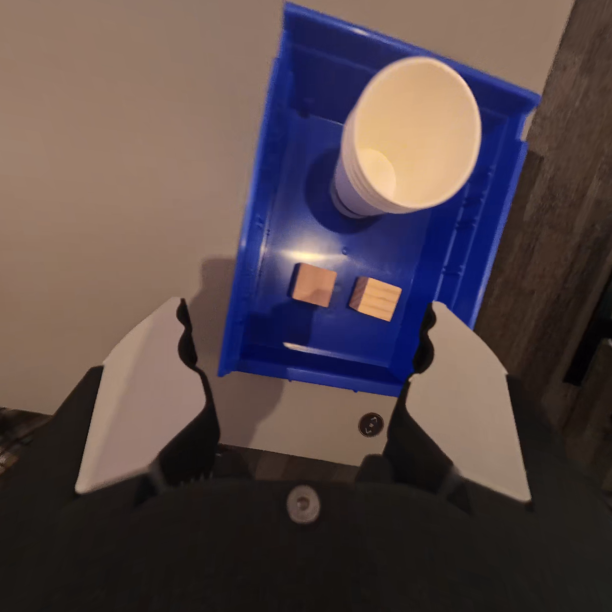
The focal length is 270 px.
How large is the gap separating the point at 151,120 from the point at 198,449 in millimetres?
340

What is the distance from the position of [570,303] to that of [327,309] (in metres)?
1.448

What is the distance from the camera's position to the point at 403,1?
11.83 inches

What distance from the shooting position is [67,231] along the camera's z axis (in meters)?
0.290

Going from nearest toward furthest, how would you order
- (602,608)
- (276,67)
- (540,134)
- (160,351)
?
1. (602,608)
2. (160,351)
3. (276,67)
4. (540,134)

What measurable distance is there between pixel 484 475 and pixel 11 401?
451 millimetres

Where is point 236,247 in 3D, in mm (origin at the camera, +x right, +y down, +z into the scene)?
(-79, -65, 314)

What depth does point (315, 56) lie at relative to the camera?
0.758 feet

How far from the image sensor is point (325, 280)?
29.0 cm

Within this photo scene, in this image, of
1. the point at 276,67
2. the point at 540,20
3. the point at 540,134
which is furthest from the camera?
the point at 540,134

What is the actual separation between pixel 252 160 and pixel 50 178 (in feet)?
0.669

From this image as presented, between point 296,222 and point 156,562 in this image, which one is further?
point 296,222

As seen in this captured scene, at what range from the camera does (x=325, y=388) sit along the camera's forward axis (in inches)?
13.80

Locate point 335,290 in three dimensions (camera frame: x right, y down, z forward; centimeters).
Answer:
(3.6, -1.8, 33.2)

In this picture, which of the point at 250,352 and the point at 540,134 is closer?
the point at 250,352

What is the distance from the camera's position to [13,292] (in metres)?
0.292

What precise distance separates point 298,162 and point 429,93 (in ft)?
0.477

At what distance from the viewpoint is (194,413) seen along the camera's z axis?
68mm

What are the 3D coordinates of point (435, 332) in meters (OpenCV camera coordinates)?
(0.047, 0.010, 0.099)

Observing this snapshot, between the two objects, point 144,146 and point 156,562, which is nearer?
point 156,562

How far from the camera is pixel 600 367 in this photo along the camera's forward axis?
128.6 centimetres

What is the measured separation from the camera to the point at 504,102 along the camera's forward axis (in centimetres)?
23.7

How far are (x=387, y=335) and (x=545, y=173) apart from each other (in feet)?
4.231
